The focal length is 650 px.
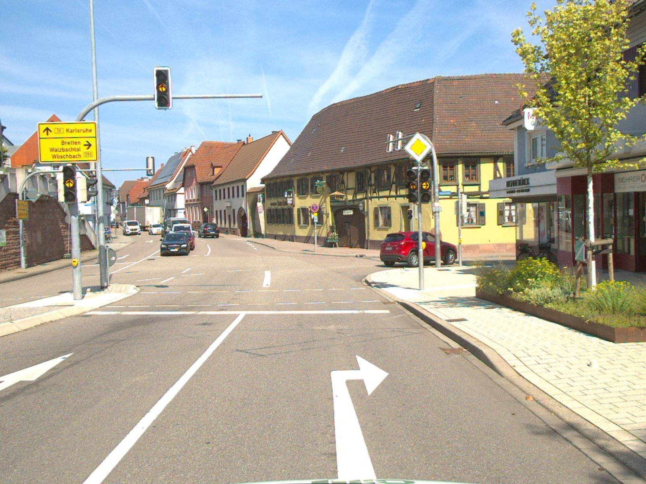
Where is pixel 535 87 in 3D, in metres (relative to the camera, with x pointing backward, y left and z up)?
(-11.49, -3.75, 2.61)

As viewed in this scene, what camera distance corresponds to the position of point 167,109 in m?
17.7

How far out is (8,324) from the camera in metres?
11.2

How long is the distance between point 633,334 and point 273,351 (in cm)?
484

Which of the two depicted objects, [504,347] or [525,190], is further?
[525,190]

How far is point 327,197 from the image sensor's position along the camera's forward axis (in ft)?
181

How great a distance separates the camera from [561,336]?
8.79m

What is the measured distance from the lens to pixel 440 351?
28.8 feet

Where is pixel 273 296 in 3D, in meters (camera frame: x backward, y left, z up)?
(-18.11, 1.36, -1.44)

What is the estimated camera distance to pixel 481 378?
281 inches

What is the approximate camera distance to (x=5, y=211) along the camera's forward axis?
34203mm

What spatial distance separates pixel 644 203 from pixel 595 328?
8024mm

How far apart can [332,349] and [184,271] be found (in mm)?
22792

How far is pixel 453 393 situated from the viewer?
6482 millimetres

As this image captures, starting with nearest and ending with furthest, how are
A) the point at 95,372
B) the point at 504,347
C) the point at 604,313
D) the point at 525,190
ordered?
the point at 95,372 → the point at 504,347 → the point at 604,313 → the point at 525,190

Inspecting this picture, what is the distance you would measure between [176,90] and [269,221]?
1963 inches

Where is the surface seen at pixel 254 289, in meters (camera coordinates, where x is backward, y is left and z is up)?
(-20.41, 2.13, -1.42)

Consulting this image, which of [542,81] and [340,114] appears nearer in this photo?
[542,81]

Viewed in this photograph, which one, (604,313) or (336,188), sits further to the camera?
(336,188)

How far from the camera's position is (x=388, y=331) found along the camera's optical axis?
1086 cm

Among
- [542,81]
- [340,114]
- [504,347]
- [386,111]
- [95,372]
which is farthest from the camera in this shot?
[340,114]

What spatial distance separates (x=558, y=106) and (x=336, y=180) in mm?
43642

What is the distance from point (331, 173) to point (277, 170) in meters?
13.3
